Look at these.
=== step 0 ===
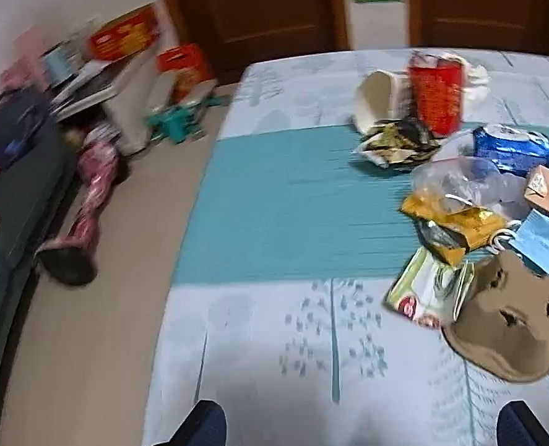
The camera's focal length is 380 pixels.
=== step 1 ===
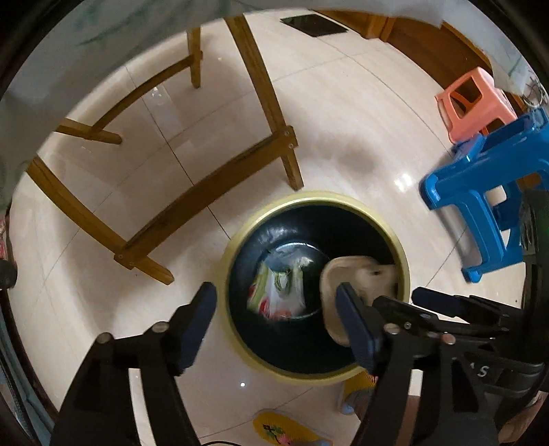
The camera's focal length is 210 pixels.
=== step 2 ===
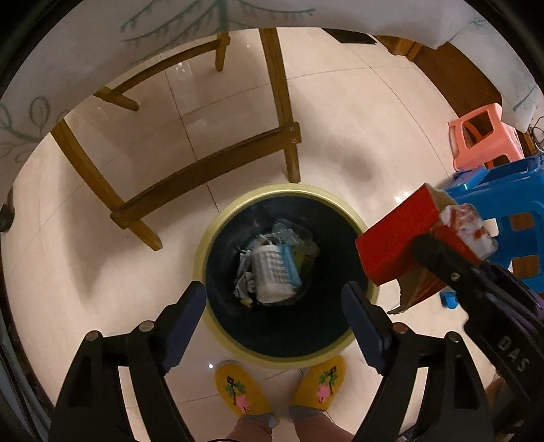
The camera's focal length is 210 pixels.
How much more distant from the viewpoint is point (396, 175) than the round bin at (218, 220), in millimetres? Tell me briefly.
by 296 mm
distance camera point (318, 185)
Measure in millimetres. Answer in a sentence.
Its depth is about 522 mm.
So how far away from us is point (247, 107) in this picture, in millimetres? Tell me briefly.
About 550 mm.
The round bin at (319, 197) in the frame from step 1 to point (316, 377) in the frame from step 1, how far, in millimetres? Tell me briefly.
Looks like 219 mm.
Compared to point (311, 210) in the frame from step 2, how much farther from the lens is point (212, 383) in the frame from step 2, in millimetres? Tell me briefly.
Something like 133 mm.
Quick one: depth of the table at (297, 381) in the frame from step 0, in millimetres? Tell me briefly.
272 mm from the camera.
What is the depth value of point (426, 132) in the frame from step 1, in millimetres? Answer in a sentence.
It's about 549 mm away.
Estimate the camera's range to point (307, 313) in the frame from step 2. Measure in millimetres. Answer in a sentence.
That's 380 mm.
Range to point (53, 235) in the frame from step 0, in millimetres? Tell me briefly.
Estimated at 1539 mm.
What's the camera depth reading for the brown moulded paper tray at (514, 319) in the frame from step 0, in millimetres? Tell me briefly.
Close to 219 mm.
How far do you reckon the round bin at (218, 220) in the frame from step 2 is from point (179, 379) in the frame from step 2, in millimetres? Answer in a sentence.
It's about 504 mm.
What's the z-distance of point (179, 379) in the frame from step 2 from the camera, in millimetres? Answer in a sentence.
I'd say 433 mm.
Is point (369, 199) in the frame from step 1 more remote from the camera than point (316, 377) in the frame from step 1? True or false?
true
